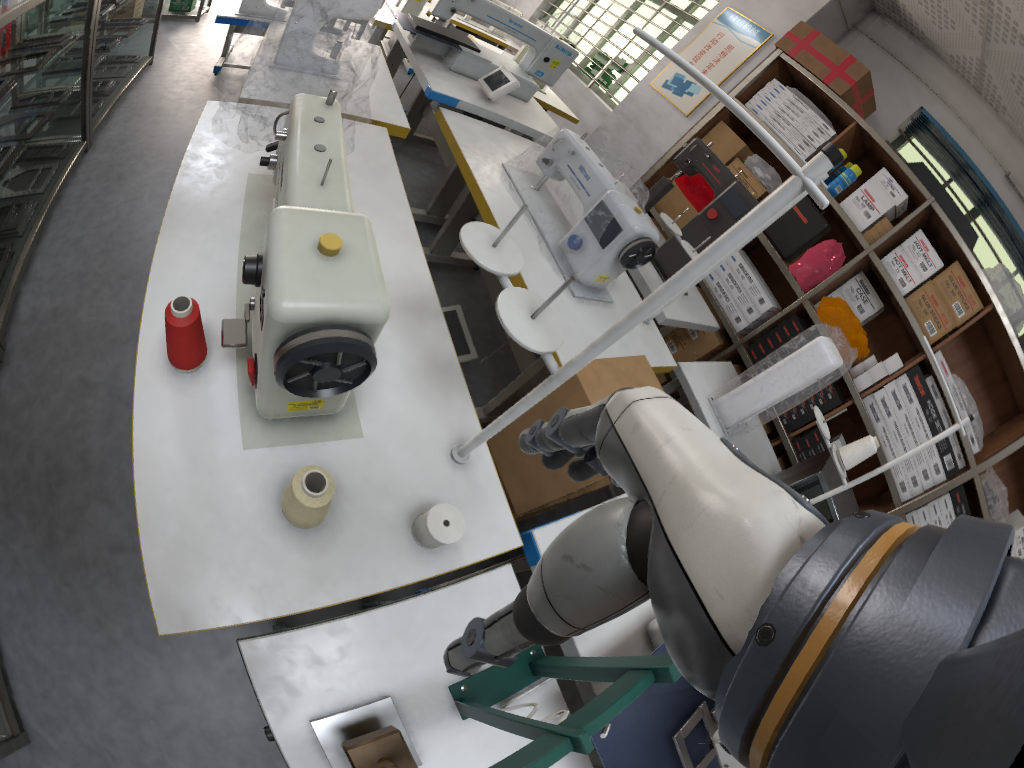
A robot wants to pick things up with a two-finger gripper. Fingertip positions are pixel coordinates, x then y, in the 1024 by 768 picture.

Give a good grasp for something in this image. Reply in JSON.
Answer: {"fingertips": [[425, 503], [449, 552]]}

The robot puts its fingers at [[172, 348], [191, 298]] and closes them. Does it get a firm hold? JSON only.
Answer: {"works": true}

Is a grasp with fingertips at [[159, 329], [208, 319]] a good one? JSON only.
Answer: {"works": true}

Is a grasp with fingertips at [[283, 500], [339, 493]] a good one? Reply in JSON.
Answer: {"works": true}

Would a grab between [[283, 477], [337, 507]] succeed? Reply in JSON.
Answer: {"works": true}

